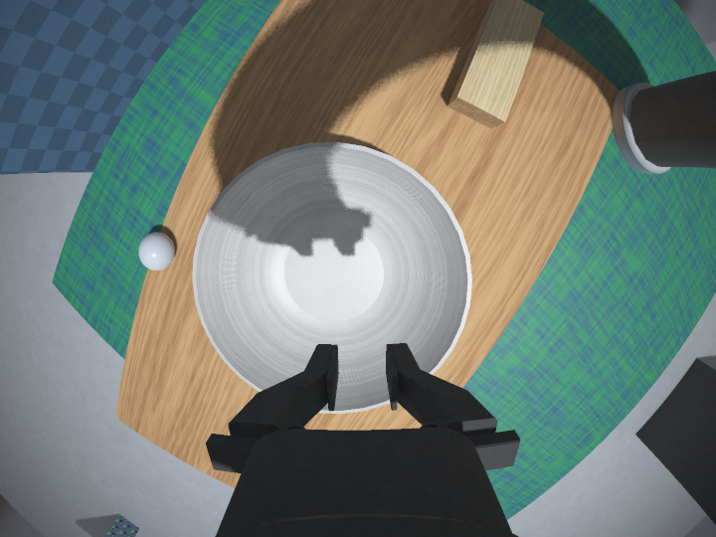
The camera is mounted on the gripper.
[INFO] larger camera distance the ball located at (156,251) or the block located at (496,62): The ball.
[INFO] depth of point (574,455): 0.324 m.
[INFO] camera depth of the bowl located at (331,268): 0.271 m.
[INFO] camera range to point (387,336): 0.271 m.
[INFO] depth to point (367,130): 0.250 m.
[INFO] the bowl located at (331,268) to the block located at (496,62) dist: 0.206 m.
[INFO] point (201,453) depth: 0.327 m.
